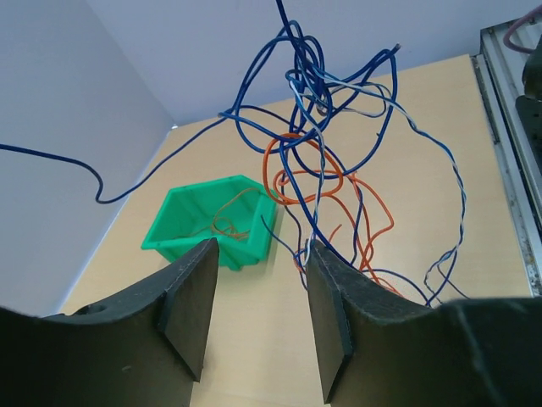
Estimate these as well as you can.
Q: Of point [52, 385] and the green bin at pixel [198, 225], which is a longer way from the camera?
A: green bin at pixel [198, 225]
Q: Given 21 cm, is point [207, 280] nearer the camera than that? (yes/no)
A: yes
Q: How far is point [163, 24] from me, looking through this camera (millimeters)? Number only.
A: 710
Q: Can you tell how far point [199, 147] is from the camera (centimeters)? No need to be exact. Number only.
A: 77
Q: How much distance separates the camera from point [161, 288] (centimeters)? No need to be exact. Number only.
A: 9
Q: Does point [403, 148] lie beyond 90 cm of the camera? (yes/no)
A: no
